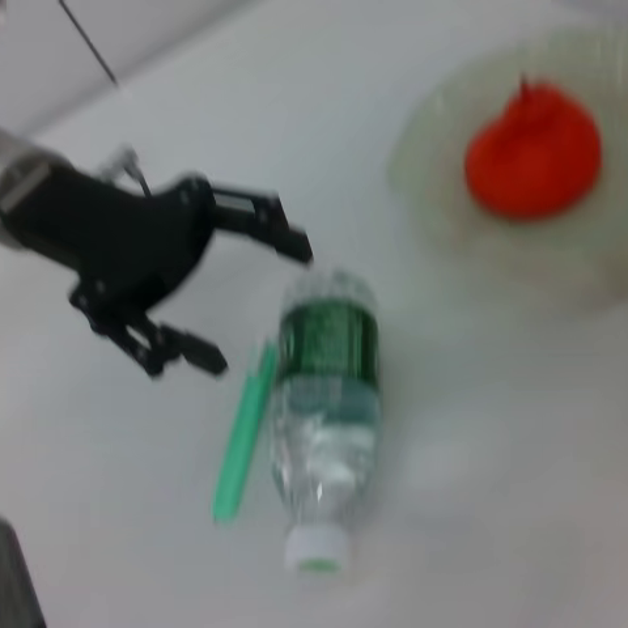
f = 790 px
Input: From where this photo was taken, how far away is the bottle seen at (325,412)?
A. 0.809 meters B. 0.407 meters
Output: B
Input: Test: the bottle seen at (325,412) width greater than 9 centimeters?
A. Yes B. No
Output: B
